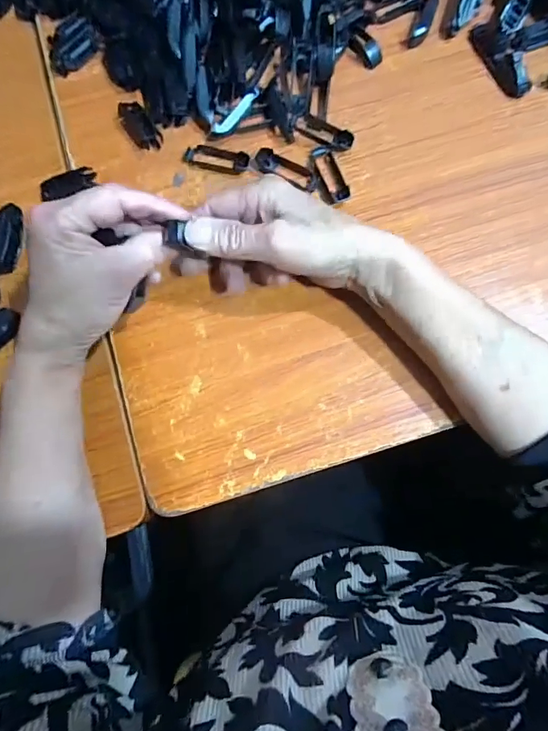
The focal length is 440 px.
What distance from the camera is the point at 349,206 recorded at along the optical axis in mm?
362

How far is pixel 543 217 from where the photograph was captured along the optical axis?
1.174ft

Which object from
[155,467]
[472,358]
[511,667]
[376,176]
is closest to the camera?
[511,667]

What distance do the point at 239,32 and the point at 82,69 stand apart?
15.1 centimetres

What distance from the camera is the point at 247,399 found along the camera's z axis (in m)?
0.338

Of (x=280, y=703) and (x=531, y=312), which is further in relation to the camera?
(x=531, y=312)

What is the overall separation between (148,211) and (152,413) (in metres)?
0.149

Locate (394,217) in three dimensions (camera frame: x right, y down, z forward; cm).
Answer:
(10.1, -12.4, 36.0)

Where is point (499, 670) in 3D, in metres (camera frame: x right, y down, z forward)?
(0.108, 0.146, 0.209)

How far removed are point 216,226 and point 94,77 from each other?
0.811ft

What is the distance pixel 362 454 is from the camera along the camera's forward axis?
1.074 ft

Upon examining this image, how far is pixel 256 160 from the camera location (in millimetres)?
370

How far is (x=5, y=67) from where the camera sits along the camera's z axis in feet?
1.367

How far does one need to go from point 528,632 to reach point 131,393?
29.1cm

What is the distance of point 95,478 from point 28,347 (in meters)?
0.116

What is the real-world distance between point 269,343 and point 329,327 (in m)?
0.049

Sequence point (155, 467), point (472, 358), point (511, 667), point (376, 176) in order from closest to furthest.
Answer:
point (511, 667)
point (472, 358)
point (155, 467)
point (376, 176)

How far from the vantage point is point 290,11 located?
1.218 feet

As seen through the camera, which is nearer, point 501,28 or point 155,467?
point 155,467

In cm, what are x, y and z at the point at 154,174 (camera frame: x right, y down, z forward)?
(-10.3, -16.6, 38.1)

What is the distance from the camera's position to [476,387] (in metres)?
0.287

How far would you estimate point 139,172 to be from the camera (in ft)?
1.253

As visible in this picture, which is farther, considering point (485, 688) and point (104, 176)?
point (104, 176)
